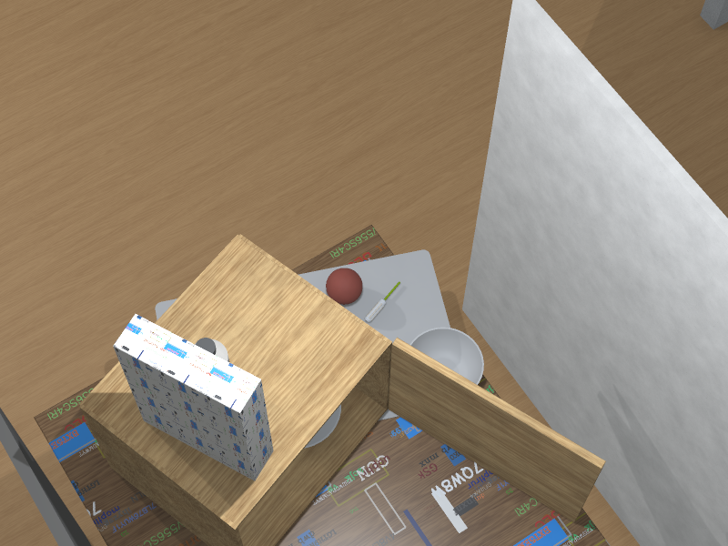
The ball at (x=344, y=286) — depth (m)? Tell me briefly. 2.4 meters.
The box at (x=196, y=396) — depth (m)? Tell me briefly. 1.8 meters.
The screwdriver at (x=379, y=306) — depth (m)? Tell me briefly. 2.4 meters.
Pixel (x=408, y=183) — depth (m)? Tell me briefly. 3.4 meters.
Pixel (x=264, y=100) — depth (m)? Tell me briefly. 3.5 meters.
Pixel (x=639, y=207) — depth (m)? Tell me briefly. 2.1 meters.
